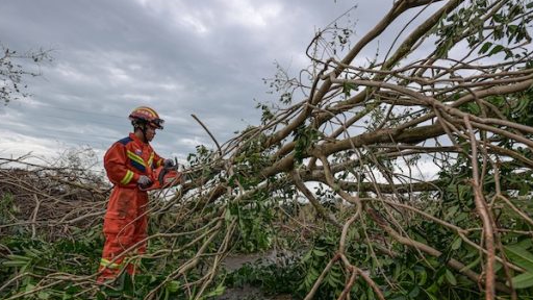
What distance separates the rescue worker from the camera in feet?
11.8 feet.
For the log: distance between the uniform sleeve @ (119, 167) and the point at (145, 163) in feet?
1.1 feet.
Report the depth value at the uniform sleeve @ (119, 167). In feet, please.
11.5 feet.
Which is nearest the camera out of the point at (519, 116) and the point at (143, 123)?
The point at (519, 116).
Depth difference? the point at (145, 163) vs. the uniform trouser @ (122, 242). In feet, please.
1.9 feet.
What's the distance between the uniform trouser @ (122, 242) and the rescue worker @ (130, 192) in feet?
2.0 feet.
